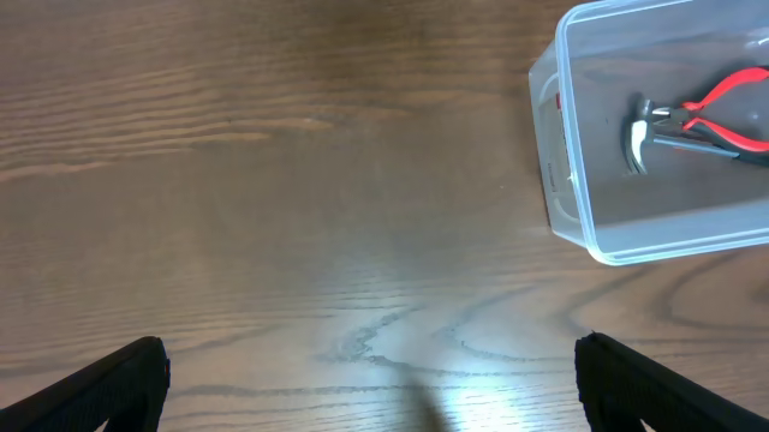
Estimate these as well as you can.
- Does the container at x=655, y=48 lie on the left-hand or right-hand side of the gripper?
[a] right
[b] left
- [a] right
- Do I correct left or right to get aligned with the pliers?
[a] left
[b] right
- [b] right
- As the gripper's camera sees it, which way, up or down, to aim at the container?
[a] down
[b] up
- [b] up
